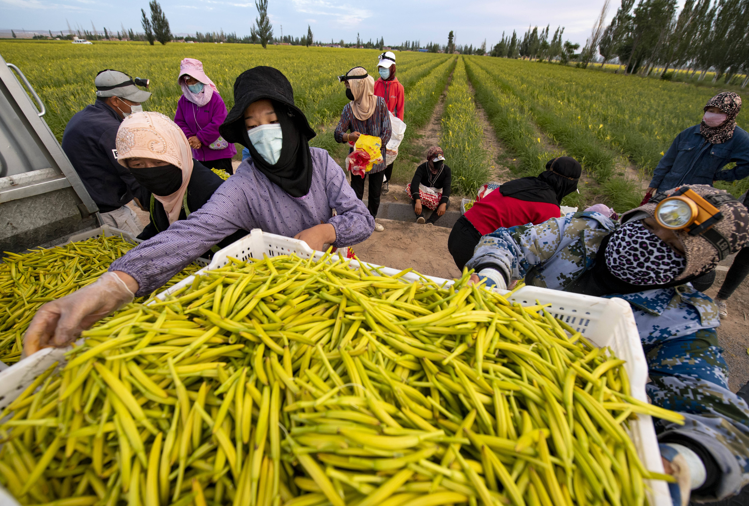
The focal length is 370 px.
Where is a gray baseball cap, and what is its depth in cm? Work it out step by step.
Location: (118, 86)
Endpoints: (95, 79), (150, 96)
Span in pixels = √((150 - 95)² + (96 - 79)²) = 58 px
Actual span ≈ 23.6 cm
Depth = focal length · actual span / span in pixels = 370 · 23.6 / 58 = 150.6 cm
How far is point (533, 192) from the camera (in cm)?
143.5
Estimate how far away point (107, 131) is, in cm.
135.8
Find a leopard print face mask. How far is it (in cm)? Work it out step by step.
Location: (642, 256)
Endpoints: (609, 242), (681, 272)
Span in pixels = √((681 - 609)² + (272 - 242)²) = 78 px
Actual span ≈ 16.9 cm
Depth = focal length · actual span / span in pixels = 370 · 16.9 / 78 = 80.2 cm
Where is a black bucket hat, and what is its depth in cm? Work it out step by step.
Location: (259, 91)
Endpoints: (219, 127), (293, 93)
Span in pixels = √((293 - 219)² + (127 - 93)²) = 81 px
Actual span ≈ 20.8 cm
Depth = focal length · actual span / span in pixels = 370 · 20.8 / 81 = 95.0 cm
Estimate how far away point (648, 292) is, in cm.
83.1
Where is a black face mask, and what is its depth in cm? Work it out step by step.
Location: (159, 179)
Endpoints: (130, 173), (181, 182)
Span in pixels = √((181 - 130)² + (182 - 173)²) = 52 px
Actual span ≈ 13.7 cm
Depth = focal length · actual span / span in pixels = 370 · 13.7 / 52 = 97.5 cm
